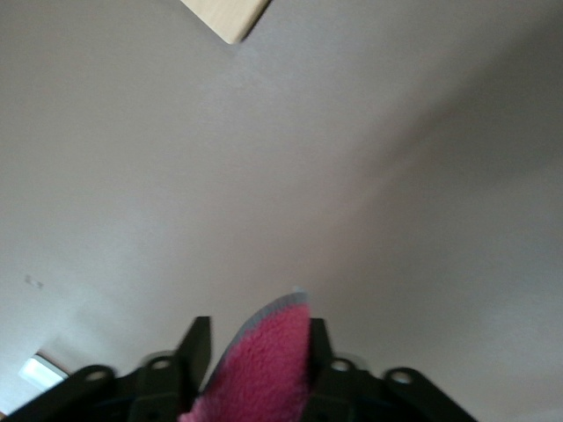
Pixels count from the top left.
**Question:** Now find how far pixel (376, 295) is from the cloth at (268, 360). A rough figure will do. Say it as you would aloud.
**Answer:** twenty-eight centimetres

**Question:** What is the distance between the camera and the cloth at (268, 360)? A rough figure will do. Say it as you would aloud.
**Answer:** twelve centimetres

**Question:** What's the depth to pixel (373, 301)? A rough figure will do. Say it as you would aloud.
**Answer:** thirty-eight centimetres

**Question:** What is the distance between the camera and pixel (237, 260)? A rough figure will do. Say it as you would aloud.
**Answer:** forty centimetres

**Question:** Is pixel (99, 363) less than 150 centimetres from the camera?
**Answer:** yes

